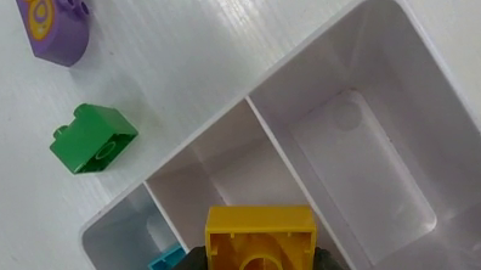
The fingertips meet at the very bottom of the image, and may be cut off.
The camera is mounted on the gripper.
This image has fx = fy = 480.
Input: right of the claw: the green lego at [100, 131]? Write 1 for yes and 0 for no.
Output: 0
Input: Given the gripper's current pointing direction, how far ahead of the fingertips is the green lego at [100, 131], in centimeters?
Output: 9.4
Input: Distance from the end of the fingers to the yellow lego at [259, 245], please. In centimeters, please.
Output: 1.4
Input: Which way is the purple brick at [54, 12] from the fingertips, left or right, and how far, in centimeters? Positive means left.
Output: 10.5
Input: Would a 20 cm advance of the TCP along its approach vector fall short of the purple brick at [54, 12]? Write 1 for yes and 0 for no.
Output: 0
